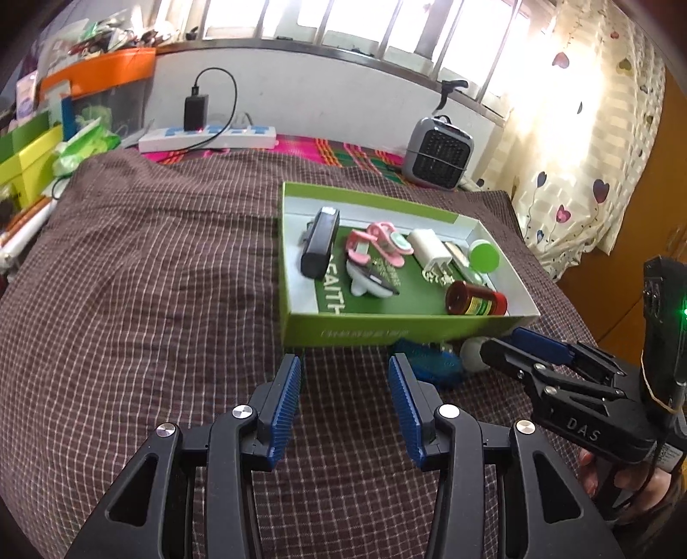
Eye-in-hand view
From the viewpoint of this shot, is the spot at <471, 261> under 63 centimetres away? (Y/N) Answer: Y.
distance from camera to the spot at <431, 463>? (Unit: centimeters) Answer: Approximately 6.3 centimetres.
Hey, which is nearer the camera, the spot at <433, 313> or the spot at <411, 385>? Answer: The spot at <411, 385>.
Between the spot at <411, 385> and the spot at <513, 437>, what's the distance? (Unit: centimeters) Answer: Approximately 4.3 centimetres.
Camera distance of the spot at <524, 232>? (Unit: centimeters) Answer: Approximately 52.1 centimetres.
